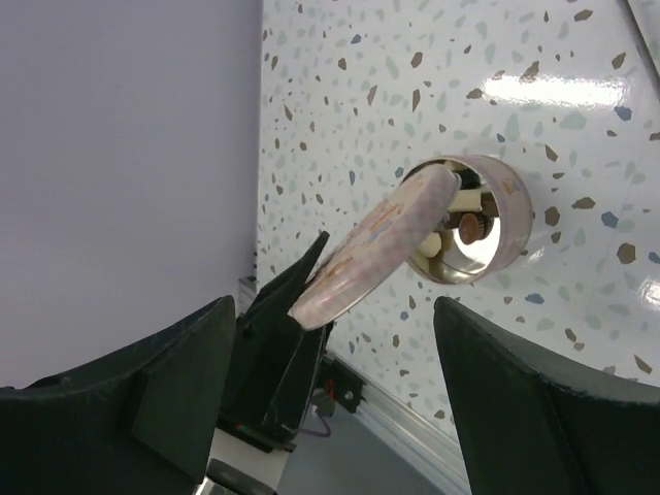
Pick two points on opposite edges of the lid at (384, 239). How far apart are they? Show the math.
Real size ≈ 12.0 cm
Edges: (300, 324), (452, 172)
Size in the image = √((452 − 300)² + (324 − 172)²) = 215 px
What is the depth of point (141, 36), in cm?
62.4
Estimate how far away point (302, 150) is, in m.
0.67
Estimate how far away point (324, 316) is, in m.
0.22
